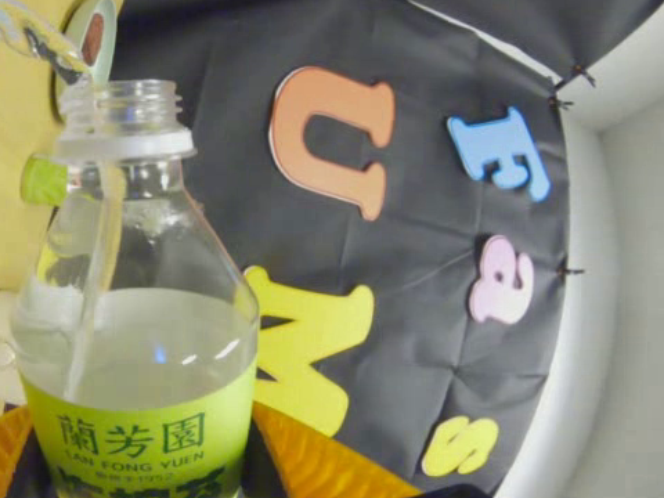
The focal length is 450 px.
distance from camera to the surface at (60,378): 3 inches
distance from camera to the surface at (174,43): 28 inches
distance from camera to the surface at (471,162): 41 inches
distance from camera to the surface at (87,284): 3 inches
